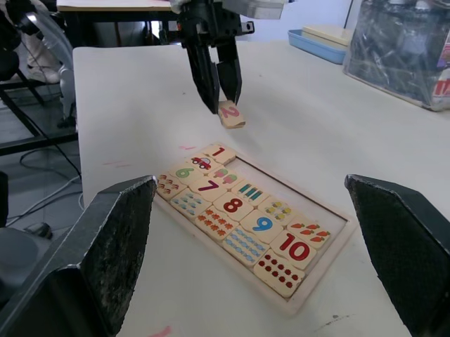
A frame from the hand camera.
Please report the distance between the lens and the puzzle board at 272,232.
around 9.9 inches
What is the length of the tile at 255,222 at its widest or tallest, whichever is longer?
around 1.3 inches
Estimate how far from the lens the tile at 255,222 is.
around 10.2 inches
